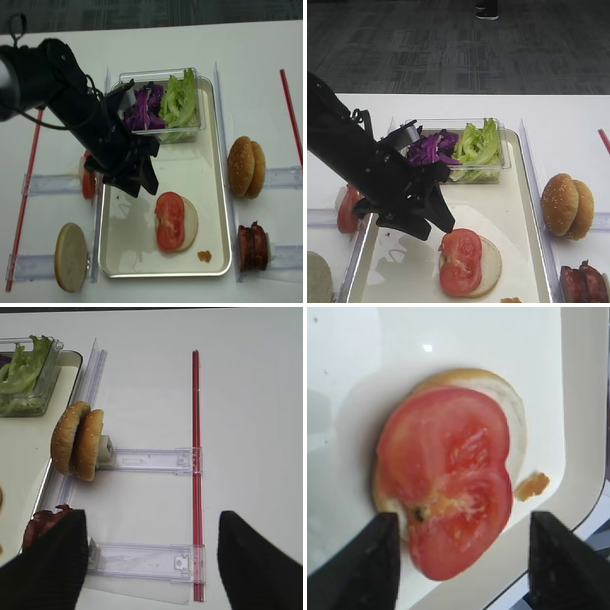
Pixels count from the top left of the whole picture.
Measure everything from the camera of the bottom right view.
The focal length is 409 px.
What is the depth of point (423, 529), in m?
0.168
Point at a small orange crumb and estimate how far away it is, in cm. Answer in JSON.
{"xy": [532, 485], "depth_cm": 24.7}
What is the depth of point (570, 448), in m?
0.263
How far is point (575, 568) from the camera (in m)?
0.084
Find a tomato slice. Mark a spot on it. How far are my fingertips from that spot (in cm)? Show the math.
Where the fingertips would meet: at (466, 540), depth: about 12.1 cm
Tomato slice: at (445, 479), depth: about 16.2 cm
Forward = object depth - fingertip depth = 16.2 - 12.1 = 4.1 cm
Right of the fingertips: about -0.8 cm
Down from the fingertips: about -1.5 cm
Straight-line distance = sqrt(forward^2 + right^2 + down^2) = sqrt(4.1^2 + (-0.8)^2 + (-1.5)^2) = 4.4 cm
